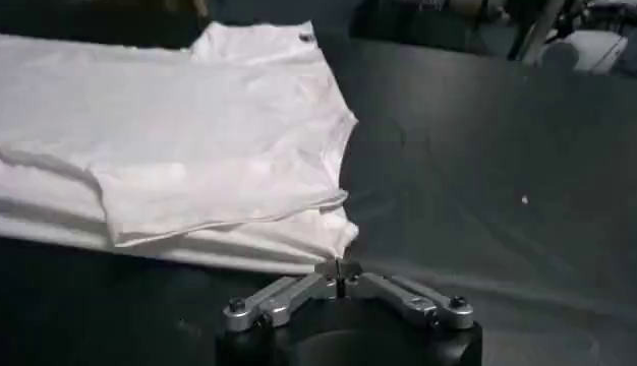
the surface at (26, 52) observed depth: 48.4 cm.
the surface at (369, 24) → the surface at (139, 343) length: 155.3 cm.
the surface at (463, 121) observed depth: 41.2 cm.
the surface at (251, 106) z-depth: 40.1 cm.
